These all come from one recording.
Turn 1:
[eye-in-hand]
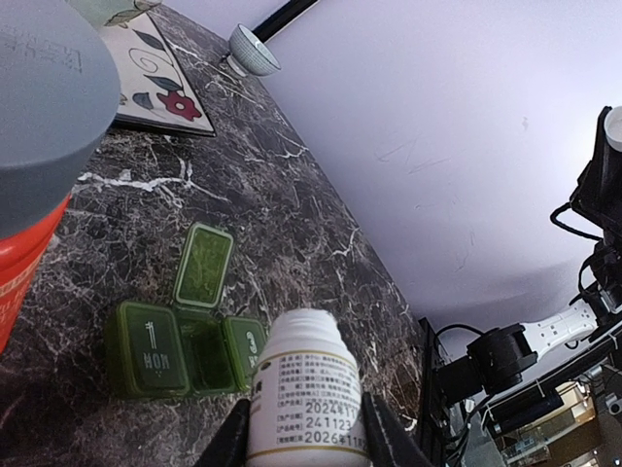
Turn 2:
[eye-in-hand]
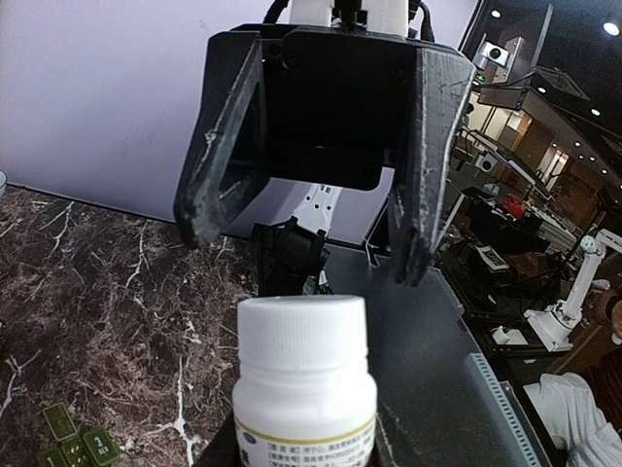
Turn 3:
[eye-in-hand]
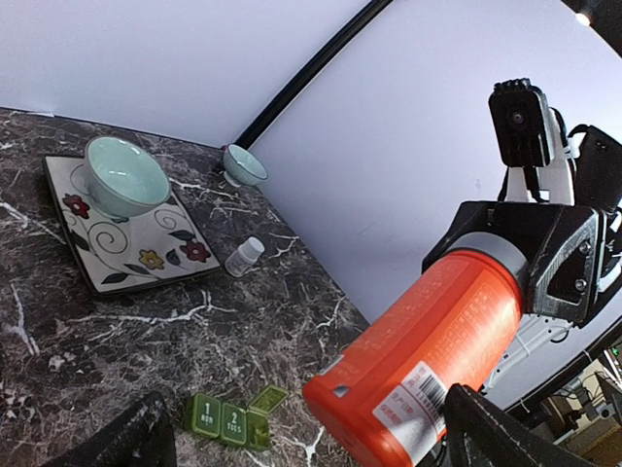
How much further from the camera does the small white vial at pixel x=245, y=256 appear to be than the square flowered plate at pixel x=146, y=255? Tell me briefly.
Around 105 millimetres, I think.

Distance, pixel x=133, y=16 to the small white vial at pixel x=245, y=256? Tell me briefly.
Best guess: 422 millimetres.

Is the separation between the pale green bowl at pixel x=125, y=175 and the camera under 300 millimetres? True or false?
False.

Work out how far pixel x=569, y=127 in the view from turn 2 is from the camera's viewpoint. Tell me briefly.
About 3790 millimetres from the camera.

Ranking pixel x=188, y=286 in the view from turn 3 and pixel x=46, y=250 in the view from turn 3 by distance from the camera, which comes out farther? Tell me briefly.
Pixel x=188, y=286 in the view from turn 3.

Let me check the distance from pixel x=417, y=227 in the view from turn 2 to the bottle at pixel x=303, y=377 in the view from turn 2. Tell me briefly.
Around 40 millimetres.

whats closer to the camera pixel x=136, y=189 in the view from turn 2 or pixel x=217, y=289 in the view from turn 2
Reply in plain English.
Pixel x=217, y=289 in the view from turn 2, by the look of it.

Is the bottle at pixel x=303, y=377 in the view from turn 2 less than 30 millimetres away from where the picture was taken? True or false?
False.

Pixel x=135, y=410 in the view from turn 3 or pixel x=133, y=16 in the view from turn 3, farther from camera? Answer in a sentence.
Pixel x=133, y=16 in the view from turn 3 is the farther one.

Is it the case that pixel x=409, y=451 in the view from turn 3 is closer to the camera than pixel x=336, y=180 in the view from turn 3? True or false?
True.

